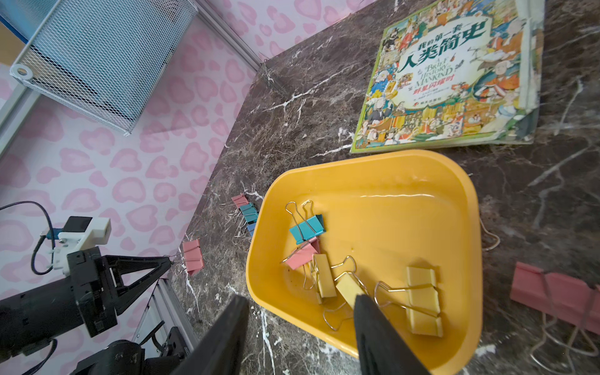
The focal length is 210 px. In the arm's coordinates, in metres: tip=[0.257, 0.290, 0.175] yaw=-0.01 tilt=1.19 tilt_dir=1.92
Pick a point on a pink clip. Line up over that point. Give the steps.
Pink clip: at (530, 287)
Going straight down, the gripper lands at: (406, 324)
Offset right in the picture ≈ 0.090 m
Offset up in the picture ≈ 0.019 m
Picture right, in the arm's axes = (cos(yaw), sin(yaw)) = (cos(-0.01), sin(-0.01)) = (1.000, -0.010)
Picture up, in the arm's axes = (-sin(yaw), cos(yaw)) = (0.010, 1.000)
Move = offset right · picture right + offset up · picture up = 0.090 · (1.000, -0.010) + 0.019 · (0.010, 1.000) = (0.090, 0.018) m
Goal = tip + move = (0.257, 0.290) + (0.090, 0.018) = (0.347, 0.308) m
Length of the move = √(0.090² + 0.018²) = 0.092 m
Lined up before moving (within 0.02 m)? 0.092 ≥ 0.02, so no
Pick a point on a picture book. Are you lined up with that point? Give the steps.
Picture book: at (453, 91)
Going straight down, the gripper lands at: (406, 324)
Offset right in the picture ≈ 0.110 m
Offset up in the picture ≈ 0.213 m
Picture right, in the arm's axes = (cos(yaw), sin(yaw)) = (cos(-0.01), sin(-0.01)) = (1.000, -0.010)
Picture up, in the arm's axes = (-sin(yaw), cos(yaw)) = (0.010, 1.000)
Move = offset right · picture right + offset up · picture up = 0.110 · (1.000, -0.010) + 0.213 · (0.010, 1.000) = (0.112, 0.212) m
Goal = tip + move = (0.257, 0.290) + (0.112, 0.212) = (0.369, 0.502) m
Length of the move = √(0.112² + 0.212²) = 0.240 m
Lined up (within 0.02 m)? 0.240 ≥ 0.02, so no
